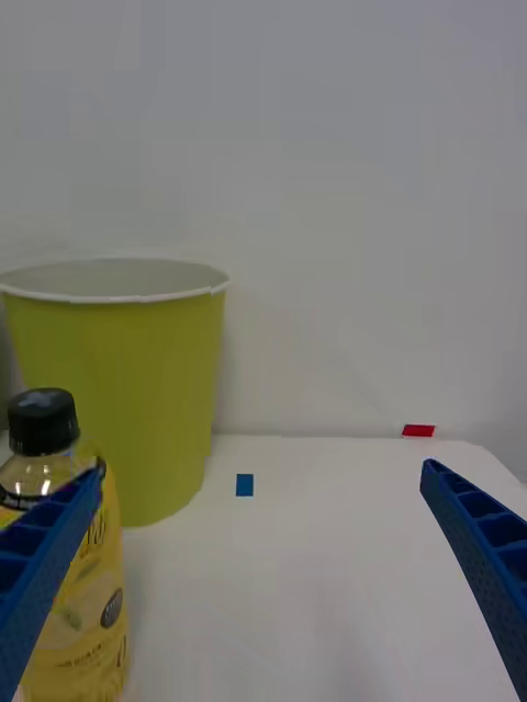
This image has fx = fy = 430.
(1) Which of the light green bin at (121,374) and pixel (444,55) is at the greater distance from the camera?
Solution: pixel (444,55)
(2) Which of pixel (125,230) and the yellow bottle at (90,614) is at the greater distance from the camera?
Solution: pixel (125,230)
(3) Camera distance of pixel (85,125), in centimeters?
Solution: 42.1 centimeters
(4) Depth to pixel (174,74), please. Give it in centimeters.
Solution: 41.3 centimeters
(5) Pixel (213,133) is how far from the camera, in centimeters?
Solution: 43.4 centimeters
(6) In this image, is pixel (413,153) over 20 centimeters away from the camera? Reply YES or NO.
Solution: YES
